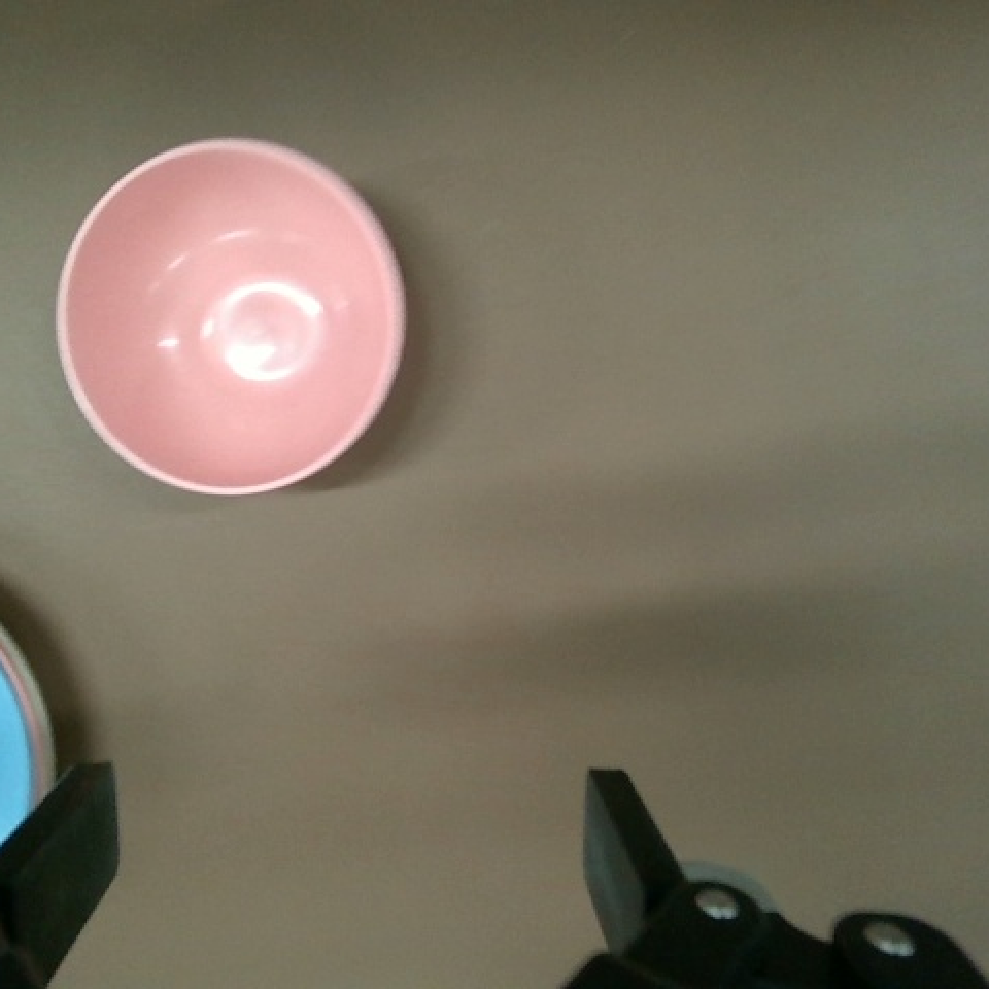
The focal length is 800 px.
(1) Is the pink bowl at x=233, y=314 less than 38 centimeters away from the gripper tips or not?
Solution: Yes
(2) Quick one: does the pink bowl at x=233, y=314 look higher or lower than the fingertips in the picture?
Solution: Higher
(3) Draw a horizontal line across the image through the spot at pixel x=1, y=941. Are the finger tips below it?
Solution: No
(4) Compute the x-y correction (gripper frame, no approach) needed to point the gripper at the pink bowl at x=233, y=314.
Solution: Left: 6.5 centimeters and up: 11.8 centimeters
